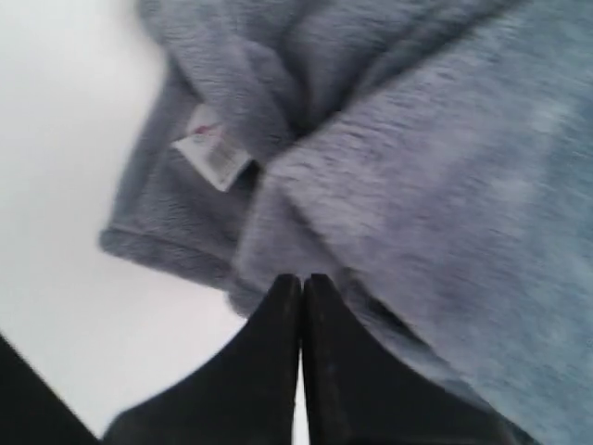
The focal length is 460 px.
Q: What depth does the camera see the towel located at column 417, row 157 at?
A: Roughly 11.9 centimeters.
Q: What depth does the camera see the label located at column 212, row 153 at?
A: Roughly 22.7 centimeters.
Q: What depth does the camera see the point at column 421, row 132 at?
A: Roughly 11.8 centimeters.
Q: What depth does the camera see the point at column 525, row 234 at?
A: Roughly 13.5 centimeters.
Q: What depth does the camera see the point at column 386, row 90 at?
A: Roughly 12.3 centimeters.
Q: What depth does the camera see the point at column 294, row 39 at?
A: Roughly 21.3 centimeters.
